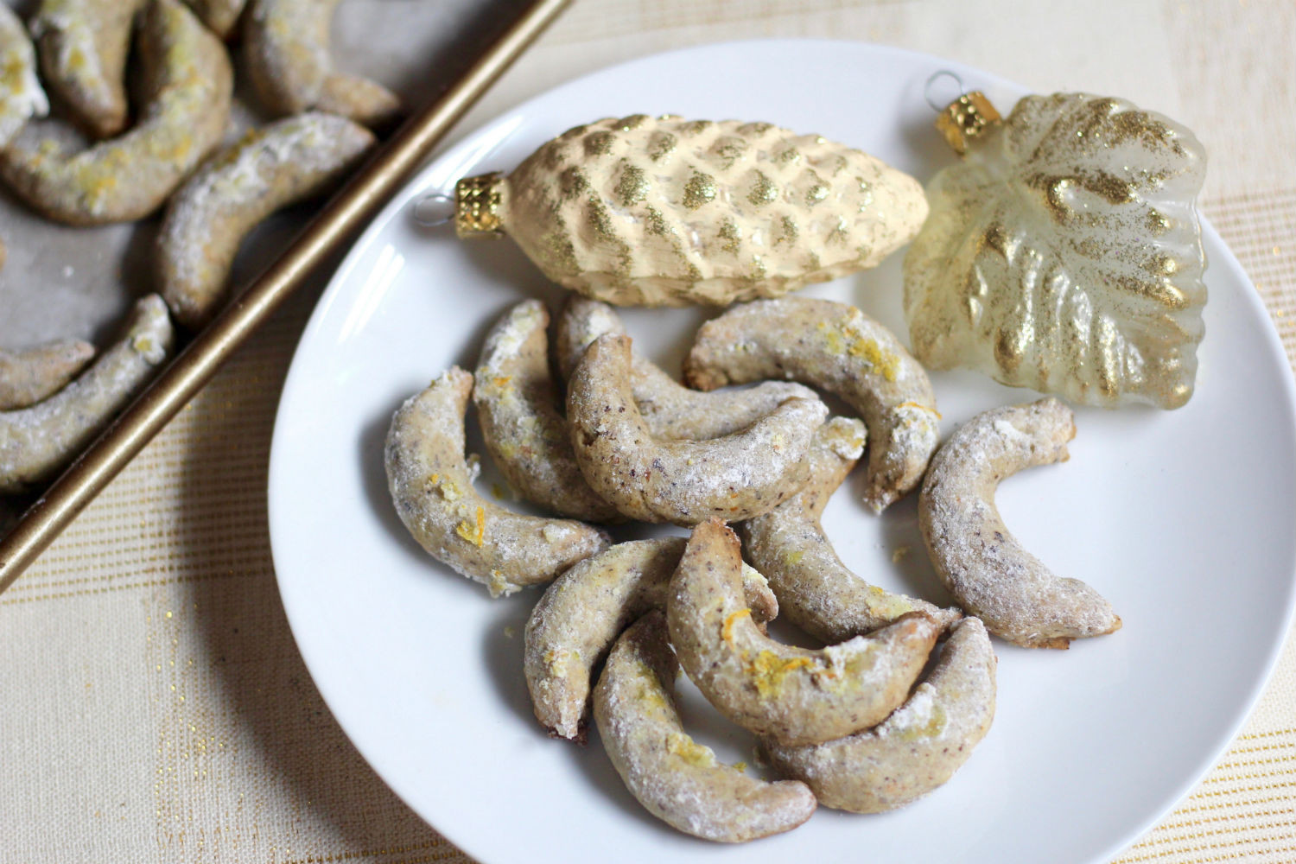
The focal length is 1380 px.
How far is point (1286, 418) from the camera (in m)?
0.372
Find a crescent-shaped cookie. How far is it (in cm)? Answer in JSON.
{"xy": [780, 667], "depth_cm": 32.6}
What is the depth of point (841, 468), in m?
0.371
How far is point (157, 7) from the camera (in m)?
0.424
